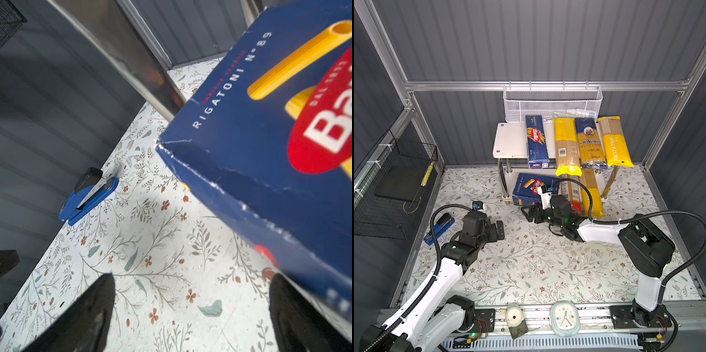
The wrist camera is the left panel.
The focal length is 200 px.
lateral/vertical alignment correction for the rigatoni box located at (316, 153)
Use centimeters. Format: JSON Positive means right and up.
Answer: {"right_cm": 5.0, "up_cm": 5.9}
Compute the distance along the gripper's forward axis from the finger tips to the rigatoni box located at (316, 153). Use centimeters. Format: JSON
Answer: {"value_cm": 1.0}
